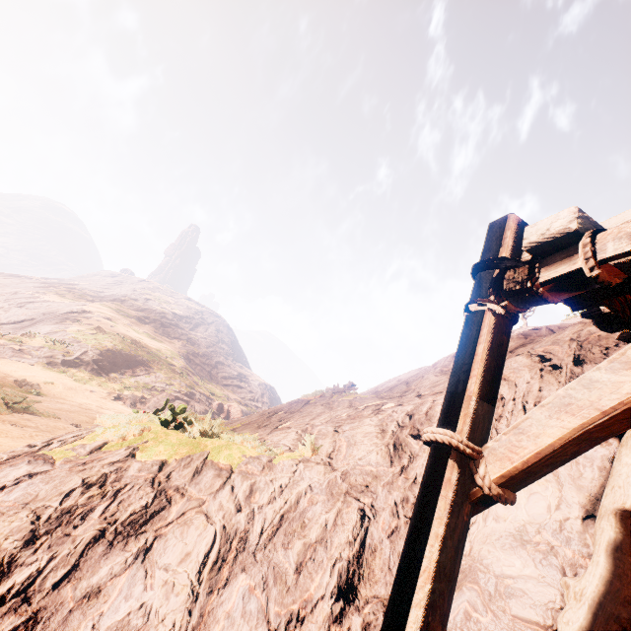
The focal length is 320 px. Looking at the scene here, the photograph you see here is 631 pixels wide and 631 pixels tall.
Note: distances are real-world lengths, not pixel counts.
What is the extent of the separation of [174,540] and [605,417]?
387cm

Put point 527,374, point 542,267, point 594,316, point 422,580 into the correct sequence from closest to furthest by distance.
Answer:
1. point 422,580
2. point 542,267
3. point 594,316
4. point 527,374

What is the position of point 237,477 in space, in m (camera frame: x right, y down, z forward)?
(-1.02, 2.12, 4.12)

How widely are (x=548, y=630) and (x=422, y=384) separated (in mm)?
7454

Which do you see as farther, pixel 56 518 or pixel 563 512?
pixel 56 518

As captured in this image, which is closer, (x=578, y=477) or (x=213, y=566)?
(x=578, y=477)

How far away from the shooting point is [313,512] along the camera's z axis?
4031 mm

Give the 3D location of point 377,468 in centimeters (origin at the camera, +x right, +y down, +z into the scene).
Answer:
(94, 234, 482)

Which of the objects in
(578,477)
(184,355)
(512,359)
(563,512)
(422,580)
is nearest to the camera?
(422,580)

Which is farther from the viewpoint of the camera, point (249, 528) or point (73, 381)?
point (73, 381)

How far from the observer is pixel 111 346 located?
33.5m

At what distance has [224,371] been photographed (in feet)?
204

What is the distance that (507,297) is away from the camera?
194 cm

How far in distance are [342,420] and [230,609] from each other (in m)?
3.95

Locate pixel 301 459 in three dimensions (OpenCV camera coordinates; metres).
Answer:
(-0.22, 2.22, 4.86)

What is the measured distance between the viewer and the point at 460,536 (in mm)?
1726

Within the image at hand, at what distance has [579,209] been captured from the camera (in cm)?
164

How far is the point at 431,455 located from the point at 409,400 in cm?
556

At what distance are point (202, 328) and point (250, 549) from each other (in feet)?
237

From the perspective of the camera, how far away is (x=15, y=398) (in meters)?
16.2

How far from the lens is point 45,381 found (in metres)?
22.7

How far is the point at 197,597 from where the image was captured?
9.76ft

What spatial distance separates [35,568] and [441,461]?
3.62 meters
